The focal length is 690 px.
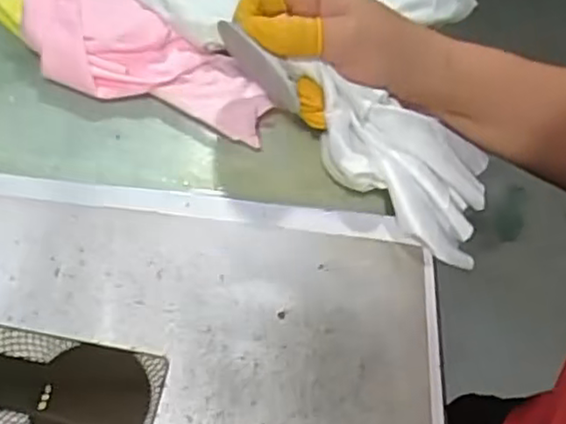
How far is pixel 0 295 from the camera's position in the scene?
32.1 cm

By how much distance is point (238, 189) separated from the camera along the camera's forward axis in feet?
1.213

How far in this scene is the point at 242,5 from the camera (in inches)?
14.18

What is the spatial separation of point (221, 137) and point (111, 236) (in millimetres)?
86

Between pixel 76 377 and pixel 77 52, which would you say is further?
pixel 77 52

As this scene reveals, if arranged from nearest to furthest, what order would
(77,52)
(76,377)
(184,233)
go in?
(76,377), (184,233), (77,52)

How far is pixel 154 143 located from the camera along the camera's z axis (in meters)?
0.388

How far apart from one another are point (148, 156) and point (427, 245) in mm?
160

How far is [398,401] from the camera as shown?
30.7 centimetres

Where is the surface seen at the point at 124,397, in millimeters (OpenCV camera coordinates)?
(-68, 80, 299)

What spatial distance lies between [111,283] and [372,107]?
15.8 centimetres

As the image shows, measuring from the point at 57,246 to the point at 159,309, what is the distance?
0.062 meters

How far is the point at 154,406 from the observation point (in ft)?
0.979

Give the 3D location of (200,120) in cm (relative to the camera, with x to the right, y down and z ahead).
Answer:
(-4.8, -5.3, 39.3)

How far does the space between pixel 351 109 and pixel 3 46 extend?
224mm

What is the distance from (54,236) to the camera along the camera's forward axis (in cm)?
34.2

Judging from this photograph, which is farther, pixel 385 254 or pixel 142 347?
pixel 385 254

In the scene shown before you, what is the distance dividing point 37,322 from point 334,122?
178mm

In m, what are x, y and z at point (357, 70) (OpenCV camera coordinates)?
(0.038, -0.073, 0.353)

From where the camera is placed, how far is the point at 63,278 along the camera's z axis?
330 millimetres

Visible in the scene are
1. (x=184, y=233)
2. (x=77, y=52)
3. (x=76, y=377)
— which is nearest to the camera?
(x=76, y=377)

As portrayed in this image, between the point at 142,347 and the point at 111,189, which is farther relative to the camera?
the point at 111,189

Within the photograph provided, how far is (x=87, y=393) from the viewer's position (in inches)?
11.77
